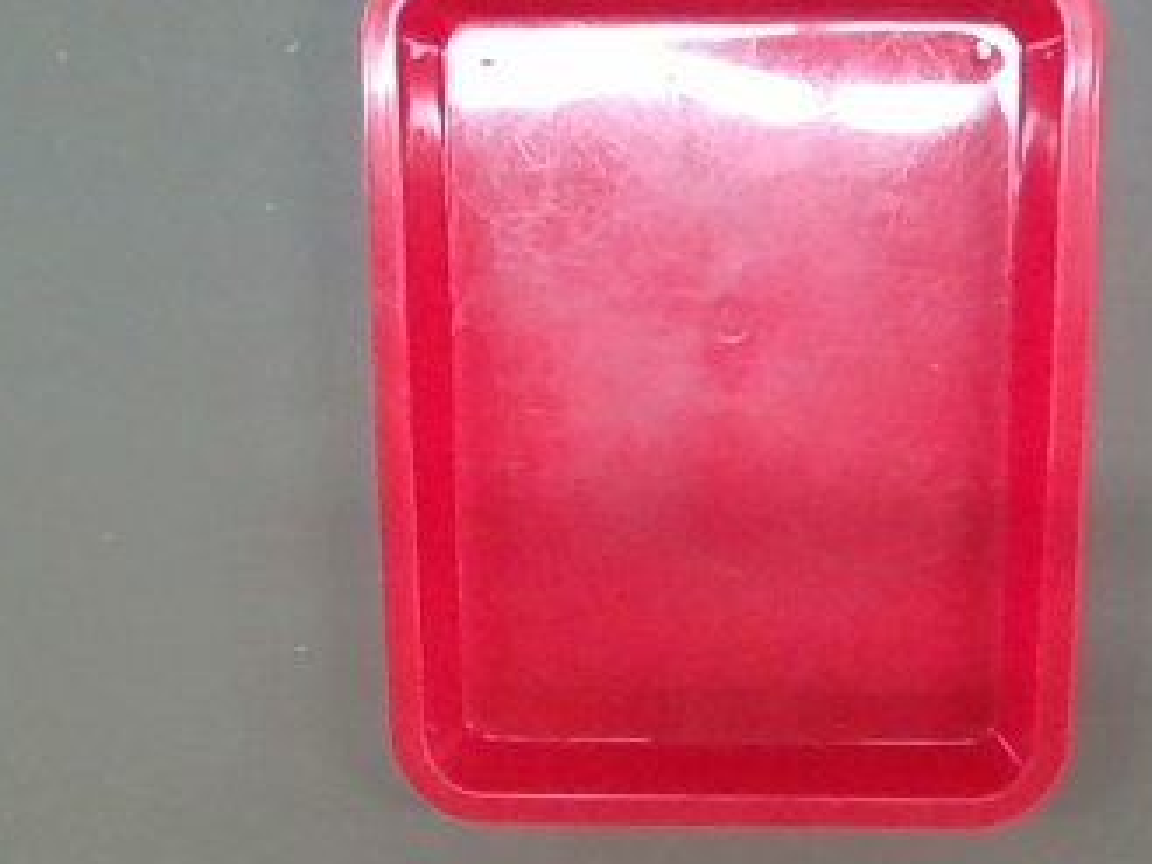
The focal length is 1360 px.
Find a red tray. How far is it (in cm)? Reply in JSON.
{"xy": [730, 211], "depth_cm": 51.6}
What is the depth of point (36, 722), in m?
0.558
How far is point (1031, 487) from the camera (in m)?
0.518
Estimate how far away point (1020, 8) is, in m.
0.488
